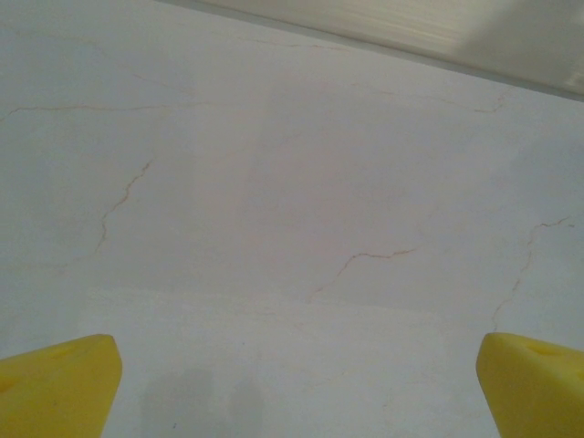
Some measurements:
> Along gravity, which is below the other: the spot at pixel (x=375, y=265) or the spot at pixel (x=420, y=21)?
the spot at pixel (x=375, y=265)
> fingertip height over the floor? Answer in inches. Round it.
8 in
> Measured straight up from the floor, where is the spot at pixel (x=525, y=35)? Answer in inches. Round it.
2 in
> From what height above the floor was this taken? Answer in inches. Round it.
12 in
